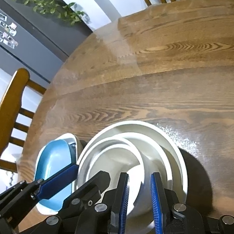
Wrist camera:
**From this vantage point, how far off is point (106,69)?
A) 369mm
B) 646mm**
A

**Depth of point (30,146) from the viewer?
A) 779mm
B) 1364mm
C) 445mm
D) 2386mm**
C

**Tell me how far into the scene point (120,10) sits, measured from the camera.
A) 567mm
B) 264mm
C) 1214mm
D) 2601mm**
C

**Point (64,67) and point (52,130): which is further from the camera?
A) point (52,130)
B) point (64,67)**
B

**Can you tell how far point (118,53) is from the camera?
A) 379mm
B) 196mm**
A

**camera to point (41,31) distance pls
A) 1913mm
B) 495mm
C) 973mm**
C

**Between point (106,69) and point (41,31), what's the distance?
A) 455mm
B) 212mm
C) 977mm
D) 98mm**
C

